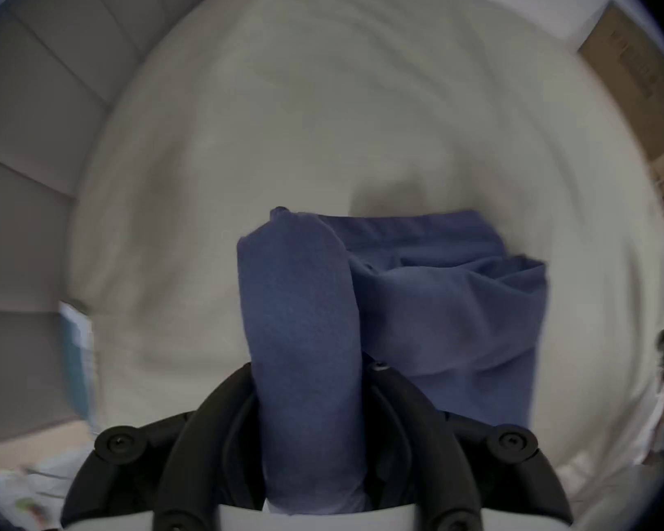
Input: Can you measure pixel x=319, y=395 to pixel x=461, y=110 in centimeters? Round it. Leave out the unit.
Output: 26
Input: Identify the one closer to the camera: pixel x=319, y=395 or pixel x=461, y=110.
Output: pixel x=319, y=395
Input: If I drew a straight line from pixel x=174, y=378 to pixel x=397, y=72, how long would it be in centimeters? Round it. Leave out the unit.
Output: 37
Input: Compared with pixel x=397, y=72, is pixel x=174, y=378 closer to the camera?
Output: yep
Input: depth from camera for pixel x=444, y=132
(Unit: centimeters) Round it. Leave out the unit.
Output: 17
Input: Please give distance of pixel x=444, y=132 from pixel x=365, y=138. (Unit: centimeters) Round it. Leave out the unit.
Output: 8
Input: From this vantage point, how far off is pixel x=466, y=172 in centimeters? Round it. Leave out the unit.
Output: 17
